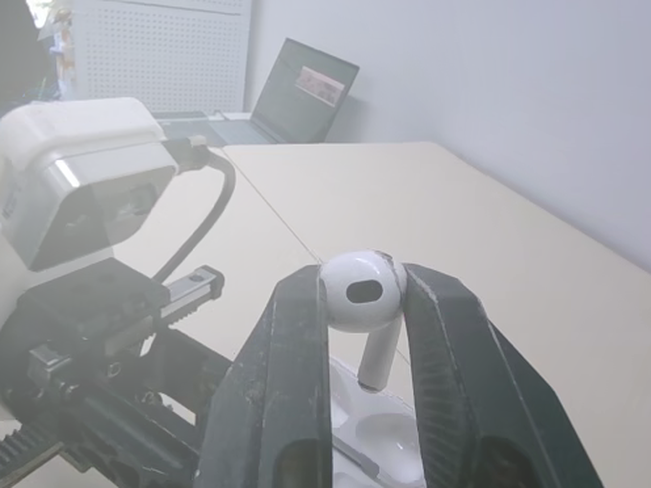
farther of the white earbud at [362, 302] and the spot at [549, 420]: The white earbud at [362, 302].
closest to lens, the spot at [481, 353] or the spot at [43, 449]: The spot at [481, 353].
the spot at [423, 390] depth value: 0.079 meters.
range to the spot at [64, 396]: 0.150 meters.
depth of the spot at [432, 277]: 0.090 meters.
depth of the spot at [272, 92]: 1.267 meters.
